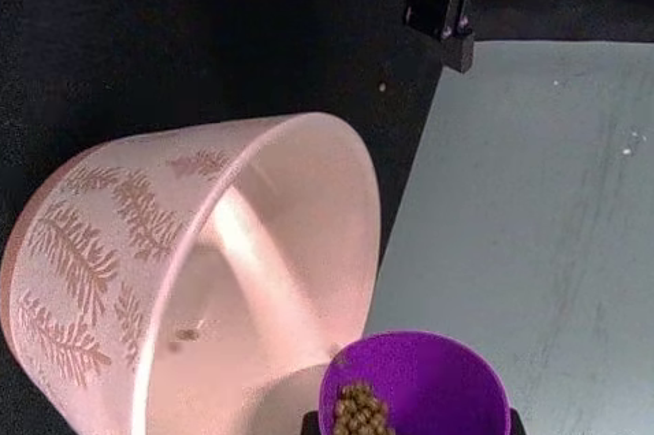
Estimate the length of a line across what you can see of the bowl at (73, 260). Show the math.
Actual size ≈ 12.3 cm
Opposite edges: (69, 424), (358, 135)
Size in the image = √((358 - 69)² + (424 - 135)²) = 409 px
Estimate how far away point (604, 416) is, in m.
0.651
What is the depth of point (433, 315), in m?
0.746
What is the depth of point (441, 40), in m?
0.197
